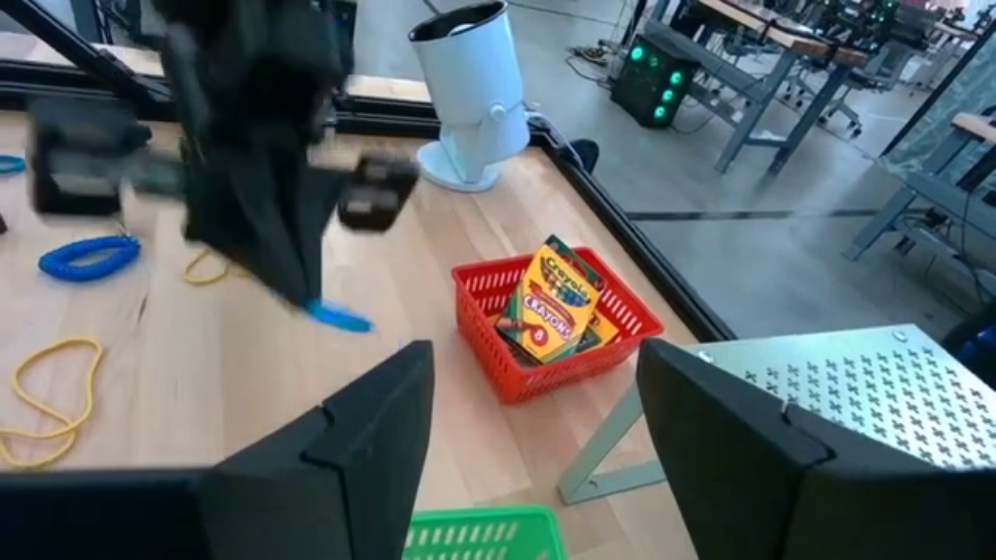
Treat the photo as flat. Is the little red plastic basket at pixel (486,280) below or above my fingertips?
above
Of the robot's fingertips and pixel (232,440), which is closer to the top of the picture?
the robot's fingertips
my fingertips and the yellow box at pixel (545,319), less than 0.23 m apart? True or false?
false
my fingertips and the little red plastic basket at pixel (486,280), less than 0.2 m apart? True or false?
false
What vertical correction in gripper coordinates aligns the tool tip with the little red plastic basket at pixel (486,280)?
0.099 m down
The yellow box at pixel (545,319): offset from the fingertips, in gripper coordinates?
0.029 m right; 0.123 m down; 0.281 m forward
